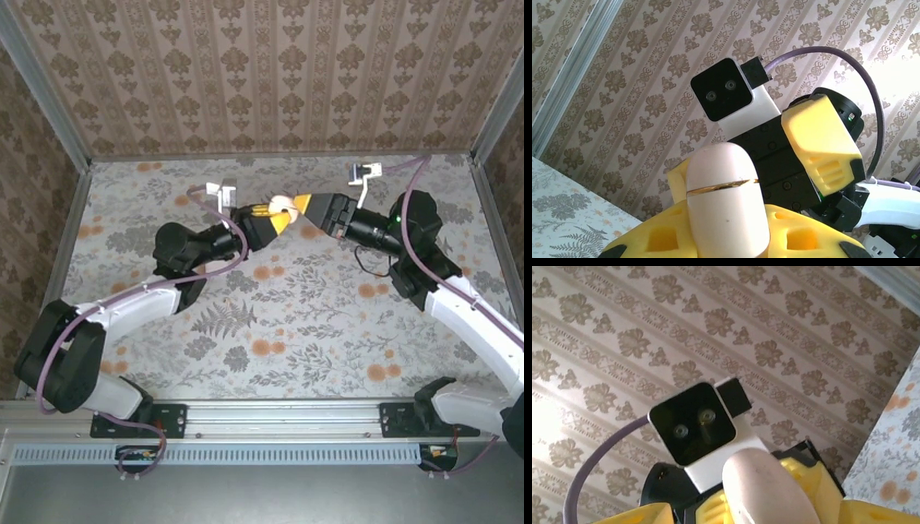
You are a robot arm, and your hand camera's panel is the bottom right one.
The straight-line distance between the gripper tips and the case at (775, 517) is 0.6 centimeters.
